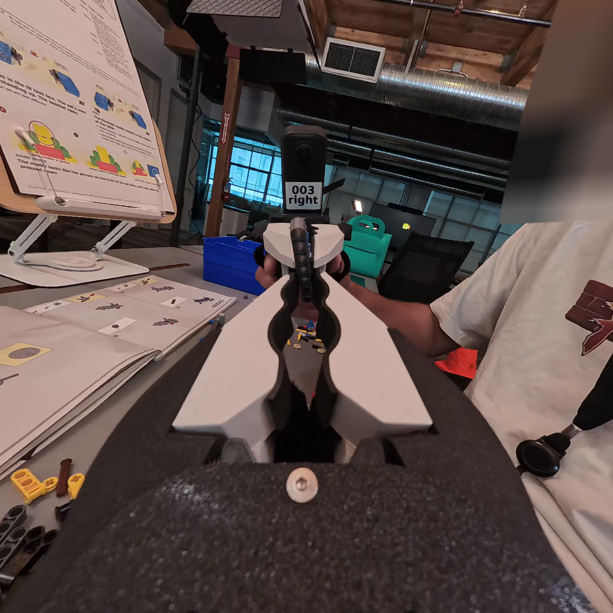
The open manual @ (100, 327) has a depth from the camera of 33.0 centimeters.
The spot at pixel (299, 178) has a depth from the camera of 26.7 centimeters.
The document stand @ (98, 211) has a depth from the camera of 41.6 centimeters.
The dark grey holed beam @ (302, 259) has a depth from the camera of 12.8 centimeters.
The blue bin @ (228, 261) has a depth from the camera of 61.4 centimeters.
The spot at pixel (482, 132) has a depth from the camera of 449.0 centimeters.
